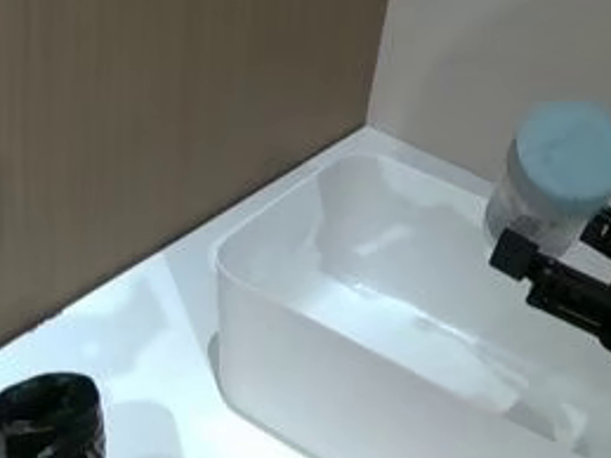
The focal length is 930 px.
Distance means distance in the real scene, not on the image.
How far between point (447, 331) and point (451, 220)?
9.4 centimetres

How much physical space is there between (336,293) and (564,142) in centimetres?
36.5

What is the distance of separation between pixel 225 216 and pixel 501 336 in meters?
0.26

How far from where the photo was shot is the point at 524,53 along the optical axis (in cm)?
83.6

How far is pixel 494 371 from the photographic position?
2.284 feet

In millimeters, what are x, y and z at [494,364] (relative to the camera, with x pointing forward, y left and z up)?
(702, -144, -103)

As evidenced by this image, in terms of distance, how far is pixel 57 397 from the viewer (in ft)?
1.33

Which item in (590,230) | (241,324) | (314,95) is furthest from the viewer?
(314,95)

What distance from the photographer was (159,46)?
0.66 meters

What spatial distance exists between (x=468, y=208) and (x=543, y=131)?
28.4 centimetres

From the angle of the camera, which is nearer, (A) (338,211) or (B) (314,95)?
(A) (338,211)

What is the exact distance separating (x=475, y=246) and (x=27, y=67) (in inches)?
13.18

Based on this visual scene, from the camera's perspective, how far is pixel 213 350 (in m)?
0.68

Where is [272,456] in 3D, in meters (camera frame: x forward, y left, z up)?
(0.605, 0.020, -0.146)

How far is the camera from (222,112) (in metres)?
0.76

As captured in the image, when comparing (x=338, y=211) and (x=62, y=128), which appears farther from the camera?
(x=338, y=211)

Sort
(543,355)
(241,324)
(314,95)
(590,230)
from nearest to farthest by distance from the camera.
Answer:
1. (590,230)
2. (241,324)
3. (543,355)
4. (314,95)

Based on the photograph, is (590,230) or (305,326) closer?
(590,230)

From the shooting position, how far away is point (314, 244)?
2.298 ft

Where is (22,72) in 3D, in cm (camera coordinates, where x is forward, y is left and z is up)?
(56.4, 16.7, 9.4)

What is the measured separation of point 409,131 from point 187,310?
0.35m

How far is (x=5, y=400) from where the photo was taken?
403 mm

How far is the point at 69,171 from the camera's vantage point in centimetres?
63.7
